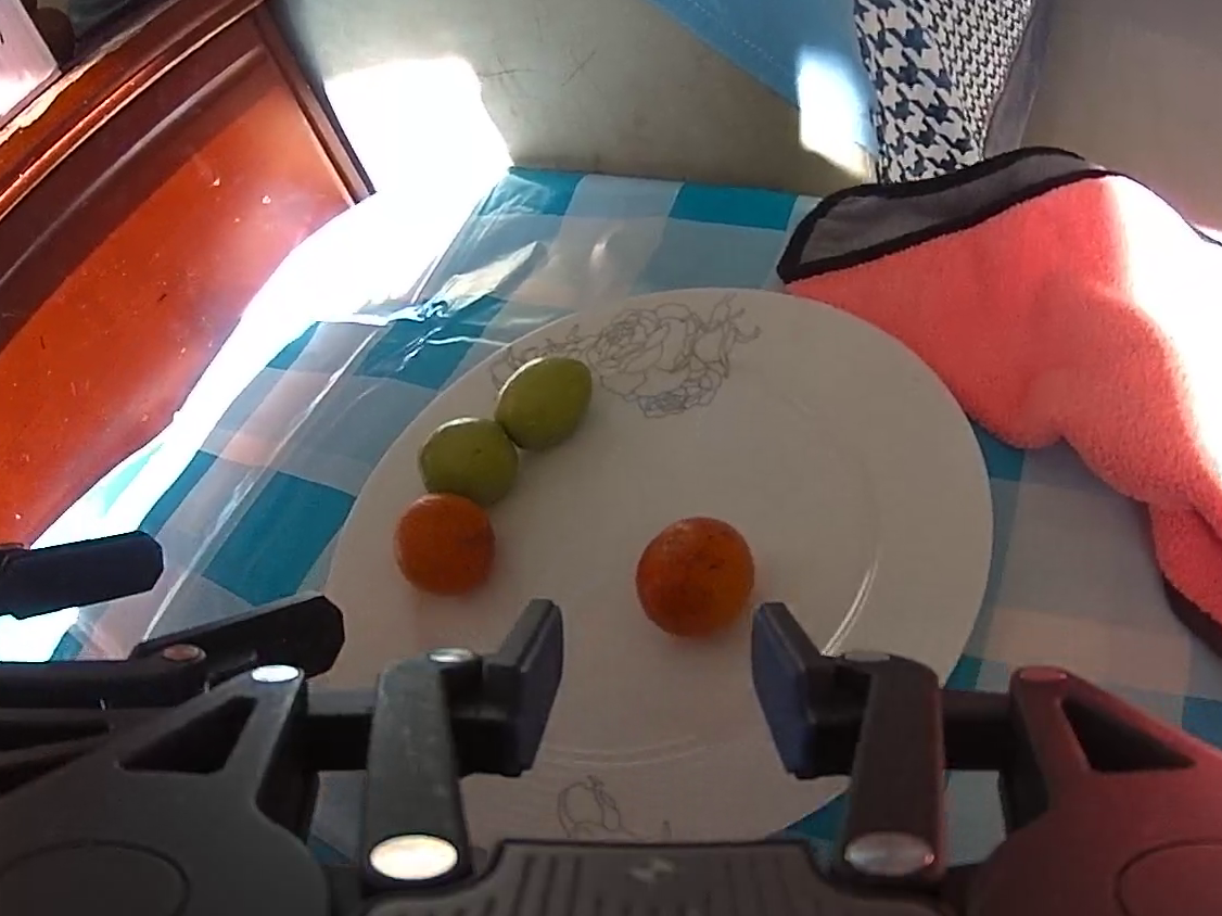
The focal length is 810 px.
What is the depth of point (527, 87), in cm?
37.7
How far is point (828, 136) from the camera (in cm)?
33.5
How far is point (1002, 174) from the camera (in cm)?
27.4
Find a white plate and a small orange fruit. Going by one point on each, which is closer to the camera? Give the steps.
White plate: pixel (766, 412), depth ≈ 26.1 cm
Small orange fruit: pixel (694, 570), depth ≈ 20.2 cm
Comparison: 20.2 < 26.1
Closer: small orange fruit
